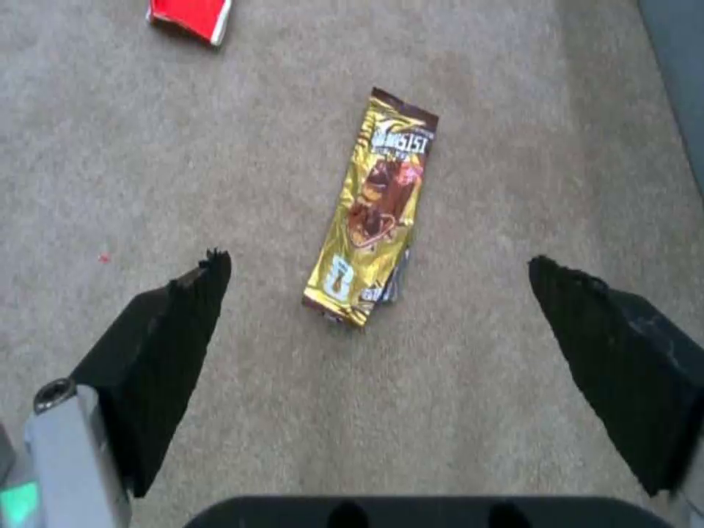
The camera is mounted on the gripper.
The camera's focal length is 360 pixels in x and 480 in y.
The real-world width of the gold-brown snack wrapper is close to 7 centimeters.
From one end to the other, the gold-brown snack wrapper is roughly 20 centimeters.
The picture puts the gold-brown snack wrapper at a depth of 34 centimeters.
